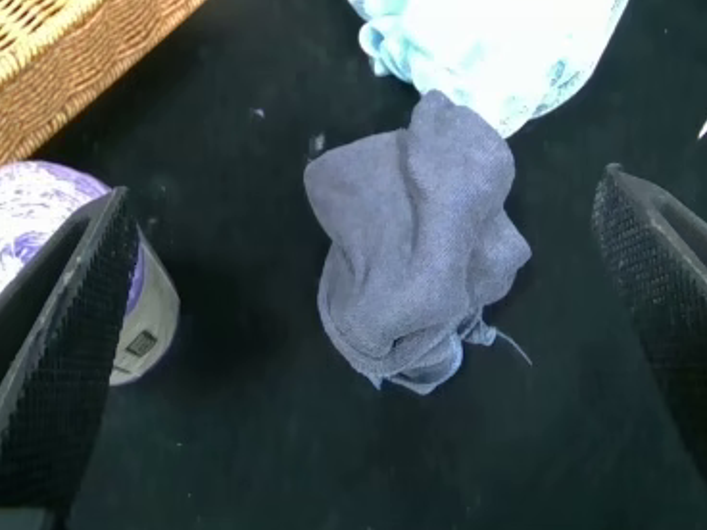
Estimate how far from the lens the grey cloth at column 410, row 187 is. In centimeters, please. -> It's about 26.9 cm away.
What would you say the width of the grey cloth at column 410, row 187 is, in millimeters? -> Around 87 mm, I'd say.
